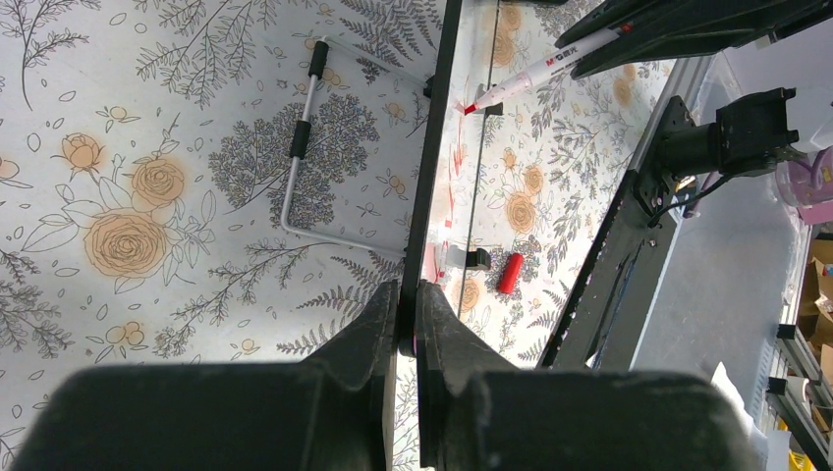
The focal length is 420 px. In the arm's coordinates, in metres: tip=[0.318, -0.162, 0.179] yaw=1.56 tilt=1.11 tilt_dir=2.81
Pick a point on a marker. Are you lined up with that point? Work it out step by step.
Marker: pixel (571, 53)
Where the gripper would land if it went straight down: (285, 296)
Offset right in the image ~ 0.081 m
Offset up in the image ~ 0.114 m
Image right, in the arm's axes = (cos(yaw), sin(yaw)) = (cos(1.56), sin(1.56)) = (0.011, 1.000)
Image up, in the arm's axes = (-sin(yaw), cos(yaw)) = (-1.000, 0.011)
Move = offset right * image right + offset up * image up = 0.081 * (0.011, 1.000) + 0.114 * (-1.000, 0.011) = (-0.113, 0.082) m
New position = tip + move = (0.318, -0.162) + (-0.113, 0.082) = (0.205, -0.080) m
Length of the move = sqrt((-0.113)**2 + 0.082**2) = 0.140 m
Lined up (within 0.02 m)? 0.140 >= 0.02, so no
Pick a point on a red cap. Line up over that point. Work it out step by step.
Red cap: pixel (516, 259)
Where the gripper would land if it went straight down: (285, 296)
Offset right in the image ~ 0.215 m
Offset up in the image ~ 0.037 m
Image right, in the arm's axes = (cos(yaw), sin(yaw)) = (cos(1.56), sin(1.56)) = (0.011, 1.000)
Image up, in the arm's axes = (-sin(yaw), cos(yaw)) = (-1.000, 0.011)
Move = offset right * image right + offset up * image up = 0.215 * (0.011, 1.000) + 0.037 * (-1.000, 0.011) = (-0.035, 0.215) m
New position = tip + move = (0.318, -0.162) + (-0.035, 0.215) = (0.283, 0.053) m
Length of the move = sqrt((-0.035)**2 + 0.215**2) = 0.218 m
Lined up already (within 0.02 m)? 0.218 >= 0.02, so no
